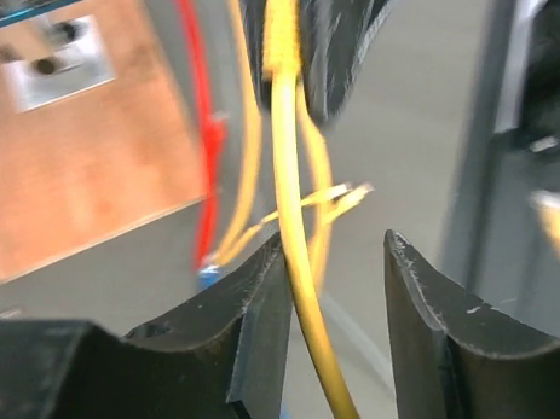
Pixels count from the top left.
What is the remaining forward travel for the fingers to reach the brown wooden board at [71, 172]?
Approx. 23.5 centimeters.

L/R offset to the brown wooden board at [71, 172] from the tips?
27.4 centimeters to the left.

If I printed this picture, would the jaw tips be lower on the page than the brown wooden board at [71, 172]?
Yes.

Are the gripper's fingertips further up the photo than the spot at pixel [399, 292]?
Yes.

